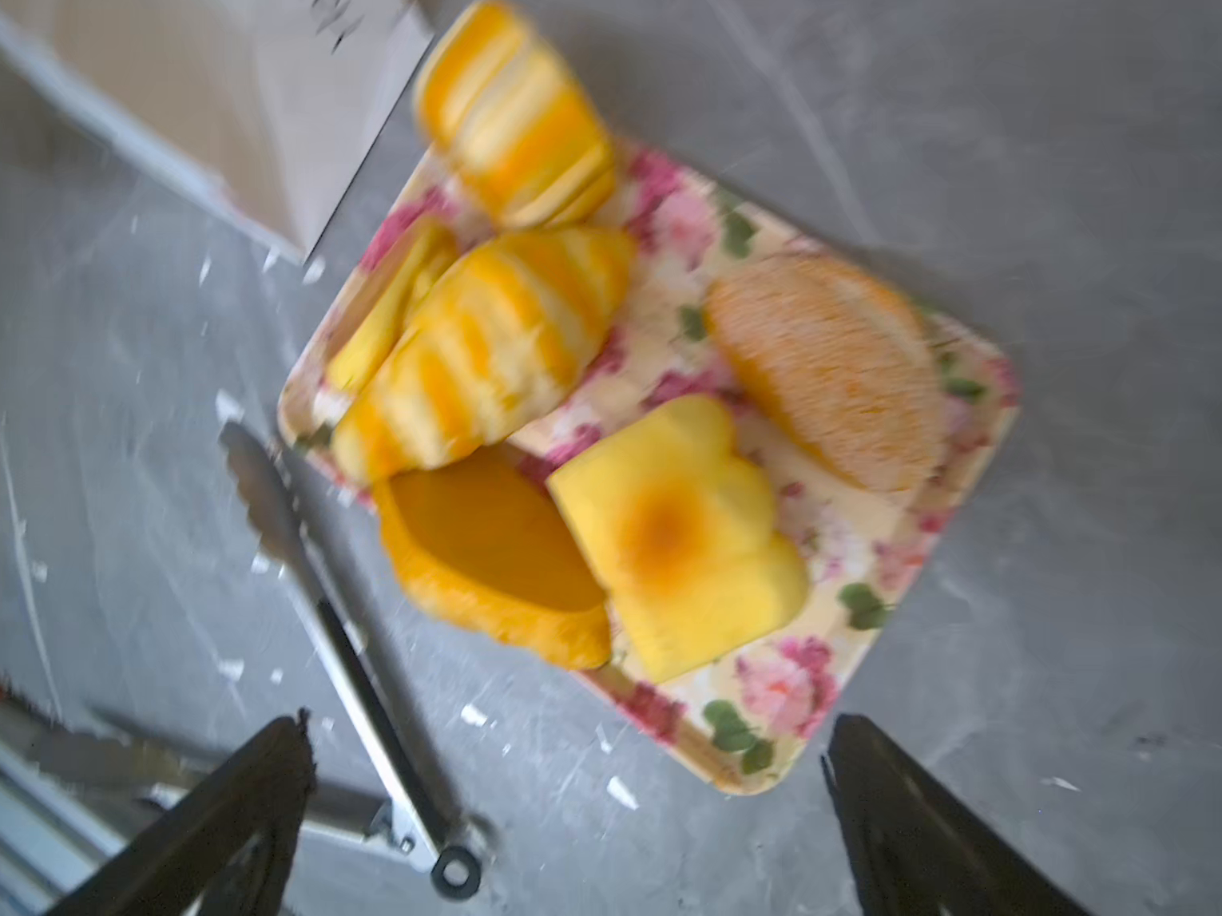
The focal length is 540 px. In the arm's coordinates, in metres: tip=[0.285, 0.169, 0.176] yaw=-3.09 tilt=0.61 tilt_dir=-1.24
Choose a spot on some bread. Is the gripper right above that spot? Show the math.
Bread: at (819, 335)
Going straight down, the gripper lands at: (617, 616)
Offset right in the image ~ 0.077 m
Offset up in the image ~ 0.101 m
Image right, in the arm's axes = (cos(yaw), sin(yaw)) = (cos(-3.09), sin(-3.09)) = (-0.999, -0.052)
Image up, in the arm's axes = (-sin(yaw), cos(yaw)) = (0.052, -0.999)
Move = offset right * image right + offset up * image up = 0.077 * (-0.999, -0.052) + 0.101 * (0.052, -0.999) = (-0.072, -0.105) m
Goal = tip + move = (0.285, 0.169) + (-0.072, -0.105) = (0.213, 0.064) m
Distance to move = sqrt((-0.072)**2 + (-0.105)**2) = 0.127 m
Lined up (within 0.02 m)? 0.127 >= 0.02, so no
